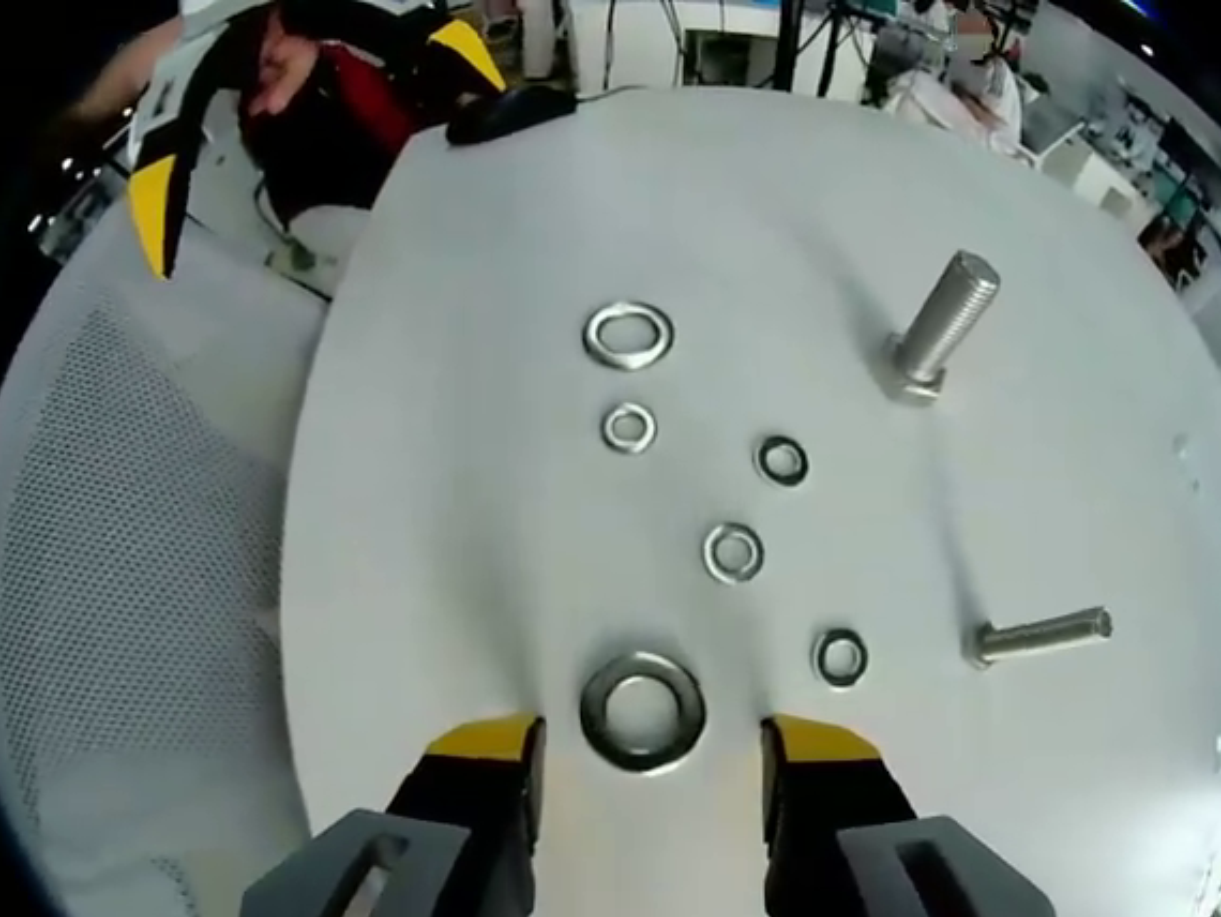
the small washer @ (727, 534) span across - 1.9 cm.
